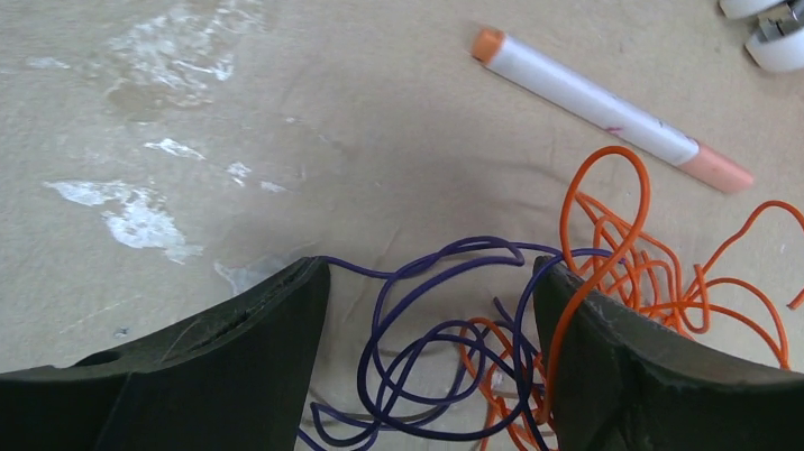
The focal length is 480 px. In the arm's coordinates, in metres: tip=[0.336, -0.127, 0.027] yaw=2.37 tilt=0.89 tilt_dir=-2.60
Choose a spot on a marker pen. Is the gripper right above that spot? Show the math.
Marker pen: at (500, 52)
Spot straight below the gripper: (416, 261)
Gap right in the picture ≈ 0.024 m
Gap up in the picture ≈ 0.068 m
Picture right, in the arm's axes = (cos(yaw), sin(yaw)) = (cos(2.37), sin(2.37)) = (-0.717, 0.697)
Picture up, in the arm's axes = (-sin(yaw), cos(yaw)) = (-0.697, -0.717)
Move = gap right × picture right + gap up × picture up = 0.024 × (-0.717, 0.697) + 0.068 × (-0.697, -0.717) = (-0.065, -0.032) m
Target = tip + move = (0.336, -0.127) + (-0.065, -0.032) = (0.271, -0.159) m
Distance to move = √((-0.065)² + (-0.032)²) = 0.072 m
Lined up (within 0.02 m)? 0.072 ≥ 0.02, so no
